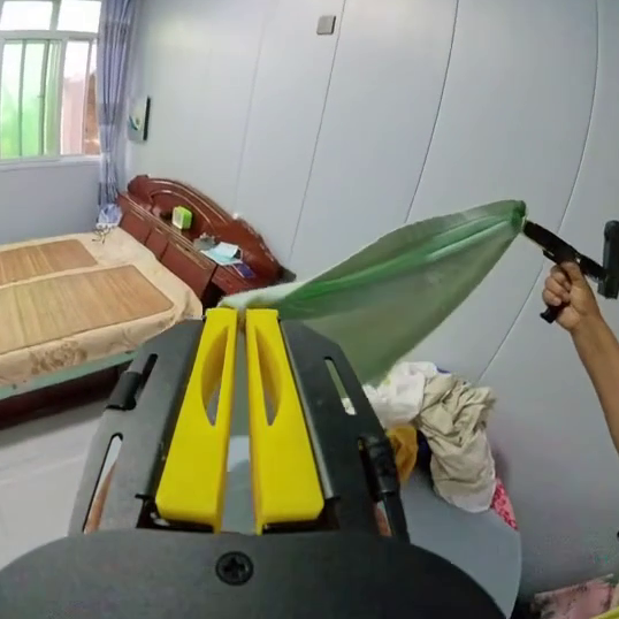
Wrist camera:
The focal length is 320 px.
<question>Distance of the point at (496, 343) relative to the point at (272, 173)? Give it in m. Digits only.</question>
<answer>1.40</answer>
<question>Which is the far one, the point at (258, 79) or the point at (10, 204)?</question>
<answer>point at (10, 204)</answer>
<question>is the point at (44, 162) more distant from the lens than the point at (119, 155)
Reply YES or NO.</question>
<answer>NO.</answer>
<question>Estimate how far from the lens the point at (272, 173) is. Give it in m. Digits only.</question>
<answer>1.73</answer>
<question>distance from camera to the point at (37, 51)? Give it in m. Digits only.</question>
<answer>1.62</answer>
<question>the depth at the point at (496, 343)? Give it in m. Digits only.</question>
<answer>1.20</answer>
<question>How far do you reckon the point at (258, 79) is from the point at (44, 162)? Give it in m. Digits only.</question>
<answer>2.24</answer>
